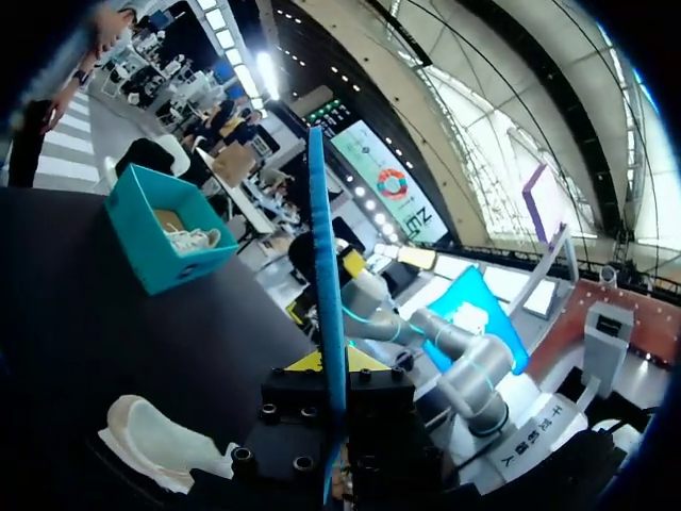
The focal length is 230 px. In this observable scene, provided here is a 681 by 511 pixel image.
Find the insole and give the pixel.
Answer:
[326,265]

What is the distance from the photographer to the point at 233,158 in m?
1.840

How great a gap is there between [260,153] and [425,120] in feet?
14.383

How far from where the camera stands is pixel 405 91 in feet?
14.813

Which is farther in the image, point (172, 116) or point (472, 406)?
point (172, 116)

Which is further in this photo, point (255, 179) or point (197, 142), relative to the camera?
point (255, 179)

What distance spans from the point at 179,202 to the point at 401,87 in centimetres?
623.1

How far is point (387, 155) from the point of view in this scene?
20.499 feet

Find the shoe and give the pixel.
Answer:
(159,441)

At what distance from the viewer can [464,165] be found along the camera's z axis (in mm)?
4944

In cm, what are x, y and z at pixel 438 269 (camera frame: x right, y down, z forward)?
(239.7, 21.1, 498.9)

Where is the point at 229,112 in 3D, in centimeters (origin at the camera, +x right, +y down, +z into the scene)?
(-184.5, -252.0, 287.6)

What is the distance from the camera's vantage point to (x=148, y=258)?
0.354m

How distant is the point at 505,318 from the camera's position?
1.275 meters

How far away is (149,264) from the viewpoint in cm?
35.7

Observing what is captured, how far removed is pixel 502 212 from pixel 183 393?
6.301m

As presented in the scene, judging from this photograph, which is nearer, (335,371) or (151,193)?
(335,371)

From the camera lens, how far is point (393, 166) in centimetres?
629.3

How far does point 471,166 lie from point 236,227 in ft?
18.515
